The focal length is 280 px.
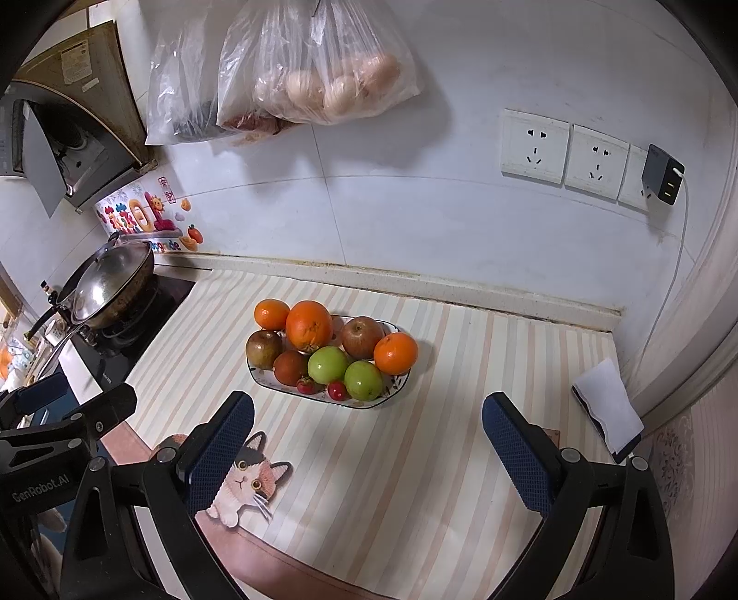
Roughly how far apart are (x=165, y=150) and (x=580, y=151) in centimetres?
77.3

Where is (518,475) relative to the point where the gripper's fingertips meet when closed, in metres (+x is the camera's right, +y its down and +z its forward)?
(0.051, 0.019, -0.053)

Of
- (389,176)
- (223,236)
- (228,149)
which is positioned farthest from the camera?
(223,236)

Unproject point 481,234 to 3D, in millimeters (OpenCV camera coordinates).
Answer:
(176, -121, 401)

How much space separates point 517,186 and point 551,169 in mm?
58

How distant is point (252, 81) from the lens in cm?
23.0

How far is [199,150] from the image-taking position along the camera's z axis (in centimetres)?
43.2

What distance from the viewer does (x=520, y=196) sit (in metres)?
0.328

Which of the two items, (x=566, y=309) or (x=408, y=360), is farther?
(x=566, y=309)

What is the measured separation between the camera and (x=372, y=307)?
53.4 cm

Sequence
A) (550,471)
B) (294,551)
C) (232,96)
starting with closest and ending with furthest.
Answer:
(550,471) → (232,96) → (294,551)

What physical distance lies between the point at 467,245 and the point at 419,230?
0.267ft

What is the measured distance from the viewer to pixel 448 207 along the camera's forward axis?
1.277 ft

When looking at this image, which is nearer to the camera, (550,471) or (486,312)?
(550,471)

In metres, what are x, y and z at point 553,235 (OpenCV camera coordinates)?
(0.277, -0.117, 0.347)

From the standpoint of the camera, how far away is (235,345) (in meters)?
0.519

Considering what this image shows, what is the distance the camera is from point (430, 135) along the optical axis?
313 millimetres

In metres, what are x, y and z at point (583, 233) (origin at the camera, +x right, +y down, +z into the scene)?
(0.320, -0.118, 0.320)

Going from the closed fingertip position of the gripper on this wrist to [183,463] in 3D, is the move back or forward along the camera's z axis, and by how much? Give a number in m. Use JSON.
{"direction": "back", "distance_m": 0.065}

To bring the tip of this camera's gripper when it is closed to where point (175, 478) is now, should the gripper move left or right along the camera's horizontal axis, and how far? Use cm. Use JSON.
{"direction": "left", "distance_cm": 5.8}

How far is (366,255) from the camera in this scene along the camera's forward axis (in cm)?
52.0

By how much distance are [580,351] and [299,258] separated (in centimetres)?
58.4

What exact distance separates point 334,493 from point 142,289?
0.645 m

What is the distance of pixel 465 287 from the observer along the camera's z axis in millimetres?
479

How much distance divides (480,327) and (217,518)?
52.8 centimetres

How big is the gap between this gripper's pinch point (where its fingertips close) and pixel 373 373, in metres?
0.252

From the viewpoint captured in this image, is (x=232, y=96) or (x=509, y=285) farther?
(x=509, y=285)
